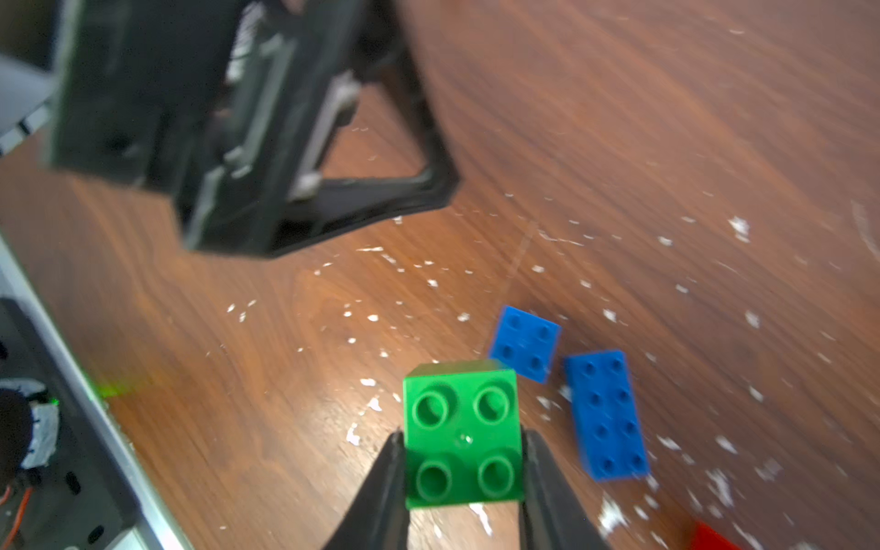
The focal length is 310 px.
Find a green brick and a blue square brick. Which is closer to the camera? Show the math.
Green brick: at (462, 436), depth ≈ 8.5 cm
Blue square brick: at (527, 337), depth ≈ 17.3 cm
Depths: 8.5 < 17.3
Closer: green brick
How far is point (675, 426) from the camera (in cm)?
19.2
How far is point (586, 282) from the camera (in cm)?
21.7
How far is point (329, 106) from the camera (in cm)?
6.8
